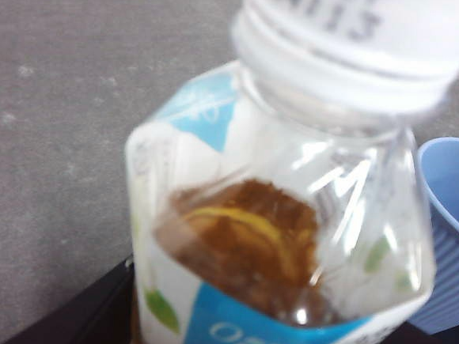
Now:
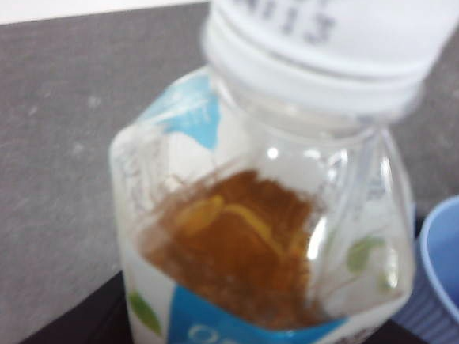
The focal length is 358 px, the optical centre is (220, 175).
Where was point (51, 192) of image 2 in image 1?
out of view
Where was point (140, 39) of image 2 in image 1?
[76, 14]
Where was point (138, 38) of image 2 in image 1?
[74, 12]
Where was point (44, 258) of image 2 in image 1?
out of view
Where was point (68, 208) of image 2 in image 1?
[0, 181]
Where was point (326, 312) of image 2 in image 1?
on the gripper
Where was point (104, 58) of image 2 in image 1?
[34, 28]
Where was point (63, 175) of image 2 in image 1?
out of view
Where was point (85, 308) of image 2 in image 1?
on the gripper
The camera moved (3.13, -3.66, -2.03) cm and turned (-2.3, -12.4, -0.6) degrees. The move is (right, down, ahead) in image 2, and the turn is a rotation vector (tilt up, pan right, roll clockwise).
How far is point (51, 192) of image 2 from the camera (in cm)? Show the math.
Same point in image 1: out of view, so can't triangulate
Depth ~ 32.4 cm
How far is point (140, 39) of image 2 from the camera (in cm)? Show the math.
Same point in image 1: (76, 14)
Lens distortion: small
With the camera's turn undone = (76, 14) rotated by (2.3, 12.4, 0.6) degrees = (160, 6)
Shift in y = 6 - 39 = -33 px
Pixels from centre = 6 - 175 = -169 px
Depth = (focal length * move down - pixels from centre * move ahead) / shift = (358 * (-3.66) - (-169) * (-2.03)) / (-33) = (-1310.28 - 343.07) / (-33) = -1653.35 / (-33) = 50.1 cm
